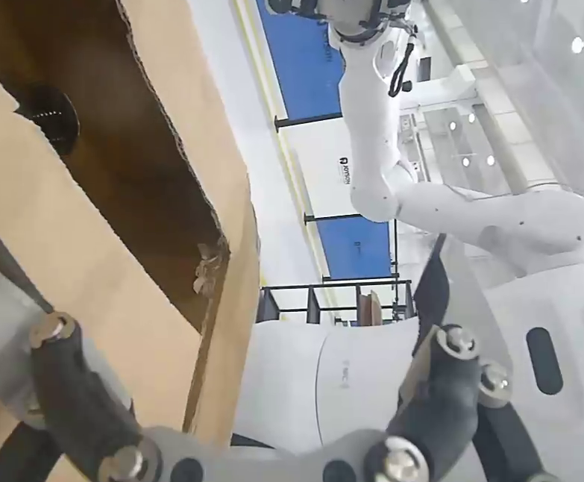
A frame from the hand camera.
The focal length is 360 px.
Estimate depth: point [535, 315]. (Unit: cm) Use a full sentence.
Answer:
The estimated depth of point [535, 315] from the camera is 40.1 cm.
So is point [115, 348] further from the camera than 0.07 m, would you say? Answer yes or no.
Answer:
Yes
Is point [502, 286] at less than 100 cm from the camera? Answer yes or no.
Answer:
Yes
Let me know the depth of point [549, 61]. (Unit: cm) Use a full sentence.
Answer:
Along the camera's viewing axis, point [549, 61] is 557.9 cm out.
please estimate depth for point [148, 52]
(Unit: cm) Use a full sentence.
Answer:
Measured from the camera, point [148, 52] is 16.9 cm away.
